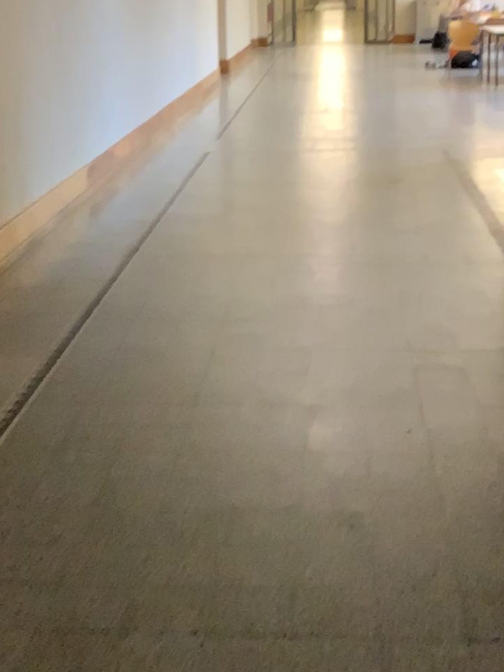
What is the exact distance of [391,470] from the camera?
3.48 metres

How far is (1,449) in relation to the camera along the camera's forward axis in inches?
145

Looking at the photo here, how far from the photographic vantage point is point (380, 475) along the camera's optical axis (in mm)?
3446

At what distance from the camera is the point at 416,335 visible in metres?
4.59

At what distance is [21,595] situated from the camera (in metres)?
2.85

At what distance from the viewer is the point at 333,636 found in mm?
2658

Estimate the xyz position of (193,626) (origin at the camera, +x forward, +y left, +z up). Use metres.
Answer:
(2.71, 0.14, -0.68)

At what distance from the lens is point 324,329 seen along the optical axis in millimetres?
4656

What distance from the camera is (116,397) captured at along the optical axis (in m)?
4.07

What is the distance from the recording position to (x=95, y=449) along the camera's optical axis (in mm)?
3661
